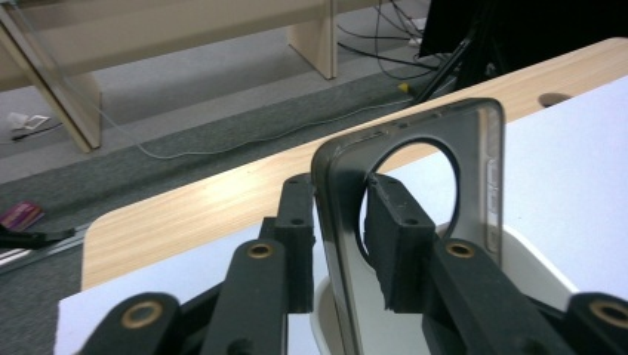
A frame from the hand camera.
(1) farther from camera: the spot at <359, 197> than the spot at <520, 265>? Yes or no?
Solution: No
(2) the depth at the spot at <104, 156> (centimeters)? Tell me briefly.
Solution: About 144 cm from the camera.
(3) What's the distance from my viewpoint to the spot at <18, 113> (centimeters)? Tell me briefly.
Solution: Depth: 175 cm.
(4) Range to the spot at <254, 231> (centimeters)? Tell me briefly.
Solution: Looks like 28 cm.
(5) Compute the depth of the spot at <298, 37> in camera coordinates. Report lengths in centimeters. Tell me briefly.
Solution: Roughly 188 cm from the viewpoint.
